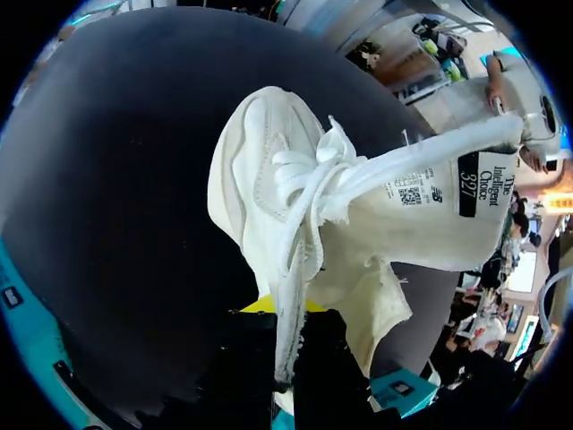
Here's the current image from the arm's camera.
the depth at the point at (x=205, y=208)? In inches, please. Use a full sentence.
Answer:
Relative to the camera, the point at (x=205, y=208) sits at a depth of 7 inches.
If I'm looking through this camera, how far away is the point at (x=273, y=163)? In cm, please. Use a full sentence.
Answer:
The camera sees the point at (x=273, y=163) at a depth of 10 centimeters.
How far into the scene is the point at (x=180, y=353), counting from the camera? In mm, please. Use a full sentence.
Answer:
The z-distance from the camera to the point at (x=180, y=353) is 167 millimeters.
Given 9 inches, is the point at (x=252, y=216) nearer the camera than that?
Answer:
Yes.
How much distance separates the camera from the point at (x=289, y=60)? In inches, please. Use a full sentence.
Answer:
The point at (x=289, y=60) appears at a camera distance of 9 inches.
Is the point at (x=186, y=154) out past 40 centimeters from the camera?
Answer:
No.
